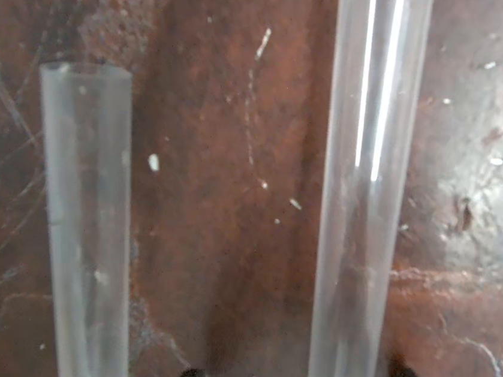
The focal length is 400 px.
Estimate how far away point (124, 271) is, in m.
0.094
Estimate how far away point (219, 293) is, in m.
0.095
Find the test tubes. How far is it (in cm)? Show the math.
Position in the image: (375, 175)
Opposite edges: (321, 217), (398, 226)
Apparent size = sqrt((398 - 321)**2 + (226 - 217)**2) = 78 px
Physical size ~ 1.6 cm
Depth = focal length * physical size / apparent size = 400 * 1.6 / 78 = 8.2 cm
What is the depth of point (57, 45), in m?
0.082
